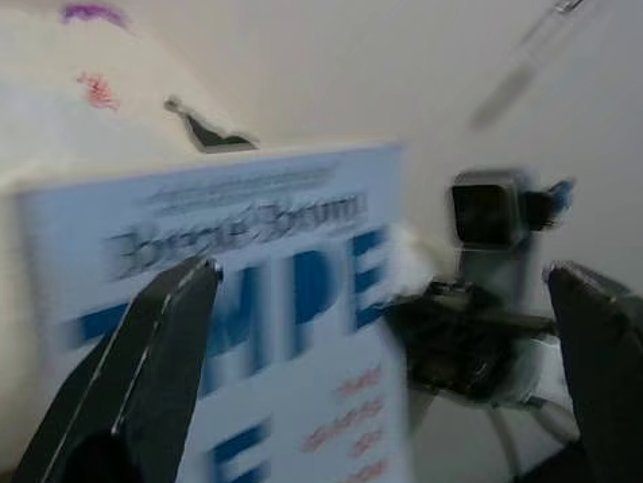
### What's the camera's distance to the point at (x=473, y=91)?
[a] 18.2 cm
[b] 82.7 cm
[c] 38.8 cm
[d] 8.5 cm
b

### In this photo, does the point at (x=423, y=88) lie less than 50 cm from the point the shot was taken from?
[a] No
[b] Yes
a

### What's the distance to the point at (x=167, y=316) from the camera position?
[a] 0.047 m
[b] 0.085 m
b

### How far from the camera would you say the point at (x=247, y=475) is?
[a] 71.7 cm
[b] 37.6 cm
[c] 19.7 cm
c

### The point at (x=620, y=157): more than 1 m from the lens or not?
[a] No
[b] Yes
a

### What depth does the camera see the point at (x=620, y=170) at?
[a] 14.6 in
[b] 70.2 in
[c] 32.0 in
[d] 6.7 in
c

